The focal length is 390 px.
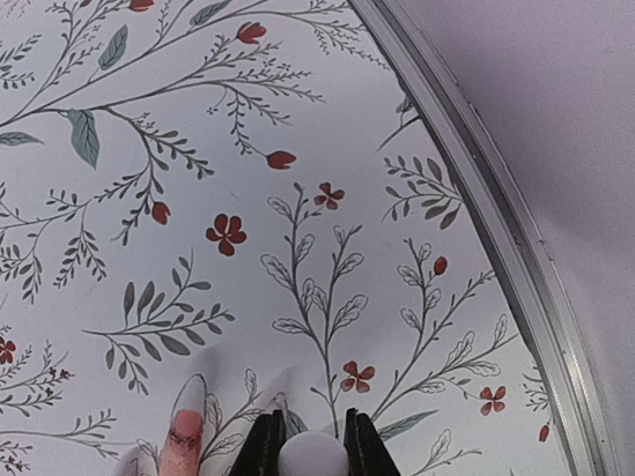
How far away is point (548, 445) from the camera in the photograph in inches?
5.79

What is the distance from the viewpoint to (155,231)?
0.16 meters

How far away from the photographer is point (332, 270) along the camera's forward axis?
0.523ft

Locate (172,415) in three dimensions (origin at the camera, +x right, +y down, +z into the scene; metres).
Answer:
(-0.059, 0.074, 0.144)

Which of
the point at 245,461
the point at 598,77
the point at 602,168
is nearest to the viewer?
the point at 245,461

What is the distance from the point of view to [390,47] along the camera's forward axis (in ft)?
0.63

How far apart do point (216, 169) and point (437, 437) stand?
0.491 ft

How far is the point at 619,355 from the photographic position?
179mm

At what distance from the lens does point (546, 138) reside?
0.599 feet

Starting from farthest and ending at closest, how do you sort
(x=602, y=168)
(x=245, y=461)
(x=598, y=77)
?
(x=602, y=168)
(x=598, y=77)
(x=245, y=461)

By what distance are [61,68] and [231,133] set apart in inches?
4.53

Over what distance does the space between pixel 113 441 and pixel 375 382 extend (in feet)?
0.38

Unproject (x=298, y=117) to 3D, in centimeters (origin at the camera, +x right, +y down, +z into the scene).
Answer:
(-0.8, -5.5, 17.3)

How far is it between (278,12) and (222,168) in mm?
94

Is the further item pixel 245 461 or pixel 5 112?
pixel 5 112

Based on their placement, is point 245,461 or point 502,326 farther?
point 502,326

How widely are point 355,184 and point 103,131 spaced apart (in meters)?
0.12

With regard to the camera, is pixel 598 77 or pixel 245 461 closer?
pixel 245 461

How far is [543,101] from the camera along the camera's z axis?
17.2 cm

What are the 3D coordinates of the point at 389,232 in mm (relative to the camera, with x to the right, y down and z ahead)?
(30, -2, 164)

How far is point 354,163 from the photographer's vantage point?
0.17m

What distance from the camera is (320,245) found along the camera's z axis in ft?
0.53

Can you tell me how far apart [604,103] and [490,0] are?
0.268ft
